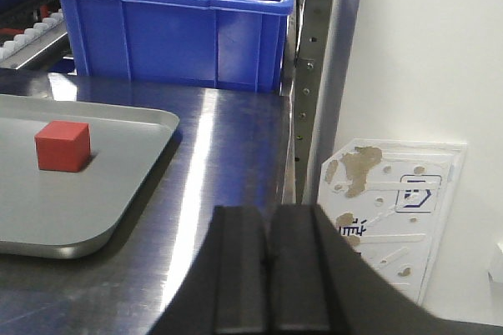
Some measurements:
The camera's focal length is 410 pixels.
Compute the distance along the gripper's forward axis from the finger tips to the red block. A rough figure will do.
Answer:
9 inches
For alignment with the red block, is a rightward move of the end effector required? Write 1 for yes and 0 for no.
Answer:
0
